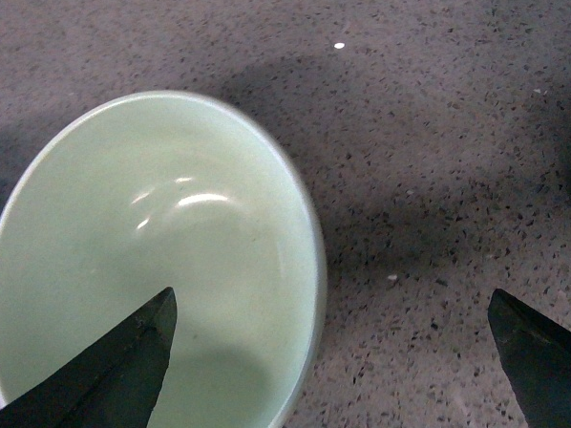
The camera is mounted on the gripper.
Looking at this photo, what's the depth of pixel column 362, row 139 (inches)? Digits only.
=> 6.5
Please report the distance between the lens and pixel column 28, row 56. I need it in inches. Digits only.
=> 9.5
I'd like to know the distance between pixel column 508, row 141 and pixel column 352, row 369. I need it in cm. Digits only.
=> 11.0
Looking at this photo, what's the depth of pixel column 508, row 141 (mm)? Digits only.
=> 147
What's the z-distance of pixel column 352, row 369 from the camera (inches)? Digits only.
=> 6.1
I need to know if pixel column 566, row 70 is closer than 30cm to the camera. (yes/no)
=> yes
